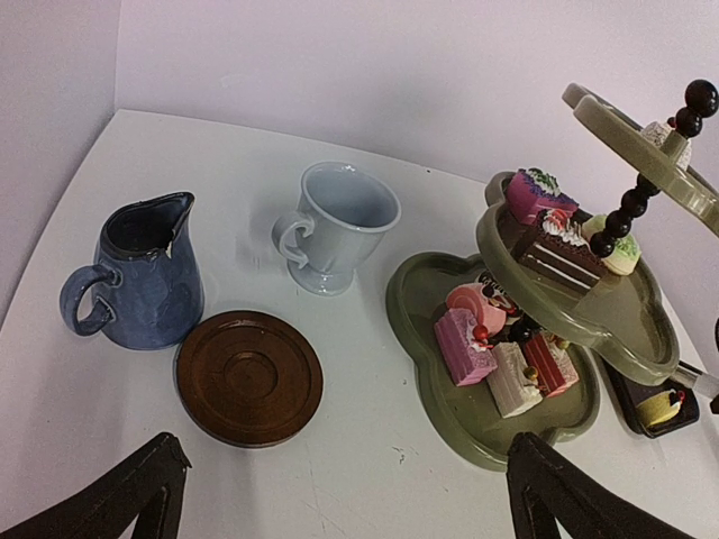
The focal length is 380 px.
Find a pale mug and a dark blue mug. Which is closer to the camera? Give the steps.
Pale mug: pixel (338, 230), depth ≈ 28.8 cm
Dark blue mug: pixel (140, 275), depth ≈ 21.7 cm
Comparison: 21.7 < 28.8
Closer to the camera: dark blue mug
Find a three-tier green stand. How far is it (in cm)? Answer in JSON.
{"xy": [449, 417], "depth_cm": 29.1}
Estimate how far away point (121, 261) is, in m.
0.207
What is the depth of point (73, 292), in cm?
18.2
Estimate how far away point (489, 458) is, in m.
0.275
